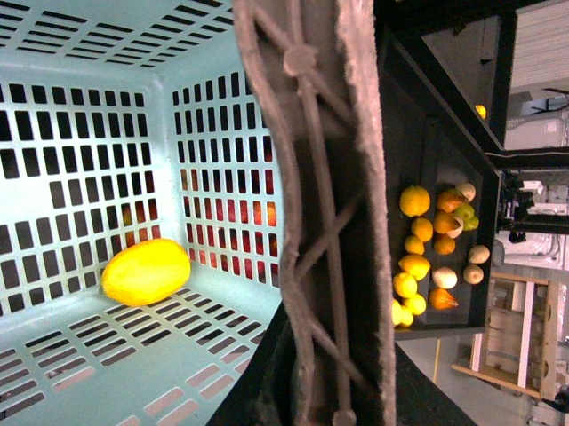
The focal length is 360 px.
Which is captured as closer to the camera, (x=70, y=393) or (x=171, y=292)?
(x=70, y=393)

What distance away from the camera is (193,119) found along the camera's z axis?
12.04 inches

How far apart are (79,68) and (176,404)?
250 millimetres

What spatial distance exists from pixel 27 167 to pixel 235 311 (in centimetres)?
19.7

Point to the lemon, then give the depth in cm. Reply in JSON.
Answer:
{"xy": [146, 272], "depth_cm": 31.3}

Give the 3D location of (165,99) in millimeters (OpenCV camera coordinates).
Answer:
(-109, -109, 326)

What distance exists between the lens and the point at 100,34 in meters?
0.221

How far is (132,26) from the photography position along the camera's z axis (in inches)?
8.57

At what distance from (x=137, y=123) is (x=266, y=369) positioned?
0.979ft

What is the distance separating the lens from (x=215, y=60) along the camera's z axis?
0.907 feet

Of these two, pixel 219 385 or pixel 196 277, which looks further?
pixel 196 277

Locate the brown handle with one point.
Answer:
(310, 213)

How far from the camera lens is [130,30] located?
0.729ft

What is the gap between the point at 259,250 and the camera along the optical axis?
0.300m

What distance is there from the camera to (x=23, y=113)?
0.836ft

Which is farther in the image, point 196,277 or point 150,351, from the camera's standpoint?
point 196,277

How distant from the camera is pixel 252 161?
11.17 inches

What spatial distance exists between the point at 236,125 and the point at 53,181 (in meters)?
0.148

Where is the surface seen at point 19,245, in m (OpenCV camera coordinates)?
(-0.200, 0.021, 0.266)
